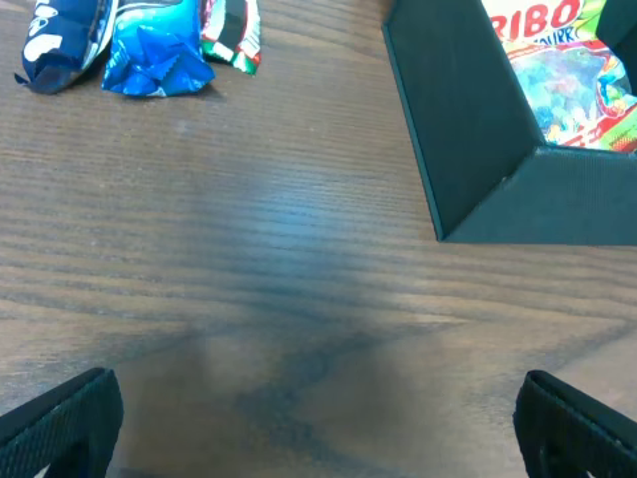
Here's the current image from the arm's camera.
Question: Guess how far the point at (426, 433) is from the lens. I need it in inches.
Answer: 7.1 inches.

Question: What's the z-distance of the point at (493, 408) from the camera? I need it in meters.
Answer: 0.194 meters.

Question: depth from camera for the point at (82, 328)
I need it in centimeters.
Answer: 16.9 centimeters.

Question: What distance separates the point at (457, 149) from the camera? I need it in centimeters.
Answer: 22.4 centimeters.

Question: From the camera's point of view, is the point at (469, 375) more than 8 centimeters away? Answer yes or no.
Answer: Yes.

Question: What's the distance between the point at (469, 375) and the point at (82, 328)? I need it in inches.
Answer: 6.6 inches.

